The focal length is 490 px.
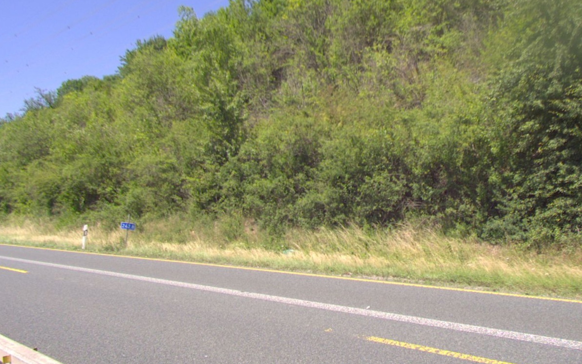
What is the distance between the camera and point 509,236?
457 inches

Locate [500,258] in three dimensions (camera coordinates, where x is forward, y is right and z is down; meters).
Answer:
(11.08, 4.91, 1.73)

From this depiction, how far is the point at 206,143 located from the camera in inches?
829

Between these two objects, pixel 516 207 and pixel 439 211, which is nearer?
pixel 516 207

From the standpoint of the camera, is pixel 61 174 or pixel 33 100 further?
pixel 33 100

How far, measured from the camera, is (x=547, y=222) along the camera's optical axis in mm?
11011

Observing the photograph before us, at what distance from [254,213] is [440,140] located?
8132mm

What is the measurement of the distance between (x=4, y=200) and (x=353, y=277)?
37284 mm

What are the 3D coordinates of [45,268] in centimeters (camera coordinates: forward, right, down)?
(1428, -699, 241)

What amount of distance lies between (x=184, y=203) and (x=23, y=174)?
21.5 metres

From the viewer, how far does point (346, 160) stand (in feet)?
50.0

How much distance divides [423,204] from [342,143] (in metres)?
3.07

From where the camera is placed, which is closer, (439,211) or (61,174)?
(439,211)

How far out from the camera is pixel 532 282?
8.44 meters

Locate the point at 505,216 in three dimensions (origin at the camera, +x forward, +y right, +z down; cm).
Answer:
(1217, 550, 84)

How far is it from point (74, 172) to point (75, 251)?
7018 mm

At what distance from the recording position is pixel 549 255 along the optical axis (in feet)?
34.7

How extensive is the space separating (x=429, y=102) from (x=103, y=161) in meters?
18.3

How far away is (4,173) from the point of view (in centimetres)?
4089

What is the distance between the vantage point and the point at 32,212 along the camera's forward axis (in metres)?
33.5

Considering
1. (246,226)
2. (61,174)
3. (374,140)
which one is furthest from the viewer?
(61,174)

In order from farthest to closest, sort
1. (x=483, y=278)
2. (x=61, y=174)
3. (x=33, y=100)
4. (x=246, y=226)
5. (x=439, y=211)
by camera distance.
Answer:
(x=33, y=100)
(x=61, y=174)
(x=246, y=226)
(x=439, y=211)
(x=483, y=278)

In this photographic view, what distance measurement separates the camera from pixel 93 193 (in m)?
28.1
